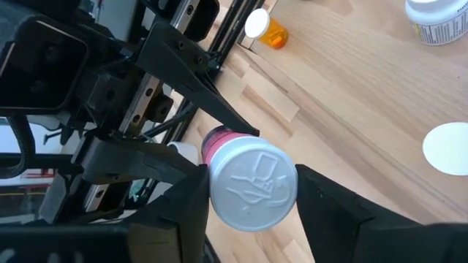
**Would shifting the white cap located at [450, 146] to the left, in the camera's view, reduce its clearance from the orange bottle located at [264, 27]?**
yes

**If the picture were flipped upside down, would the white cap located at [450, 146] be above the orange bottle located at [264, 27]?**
yes

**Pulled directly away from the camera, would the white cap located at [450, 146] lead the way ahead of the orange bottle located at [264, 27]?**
no

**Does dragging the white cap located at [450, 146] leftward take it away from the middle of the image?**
no

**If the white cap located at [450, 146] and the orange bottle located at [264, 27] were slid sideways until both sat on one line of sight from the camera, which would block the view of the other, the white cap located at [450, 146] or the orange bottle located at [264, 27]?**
the white cap

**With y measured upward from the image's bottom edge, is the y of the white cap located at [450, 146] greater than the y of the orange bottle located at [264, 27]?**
no

